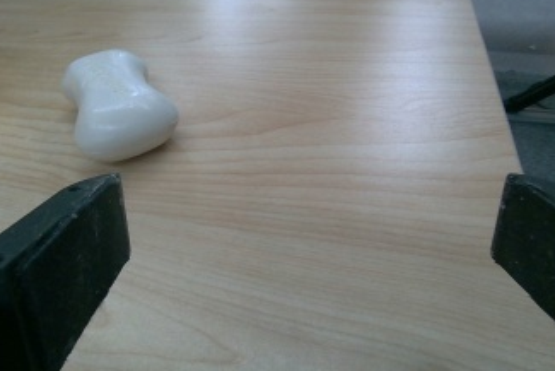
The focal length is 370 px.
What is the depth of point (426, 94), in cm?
21.9
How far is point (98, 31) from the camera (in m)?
0.337
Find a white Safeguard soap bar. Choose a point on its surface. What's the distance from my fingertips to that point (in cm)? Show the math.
Where the fingertips would meet: pixel (308, 187), depth ≈ 11.2 cm
White Safeguard soap bar: pixel (127, 118), depth ≈ 17.8 cm
Forward = object depth - fingertip depth = 17.8 - 11.2 = 6.6 cm
Right of the fingertips ≈ -8.2 cm
Down from the fingertips ≈ -2.9 cm
Distance = √(forward² + right² + down²) = √(6.6² + (-8.2)² + (-2.9)²) = 10.9 cm
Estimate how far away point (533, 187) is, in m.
0.076
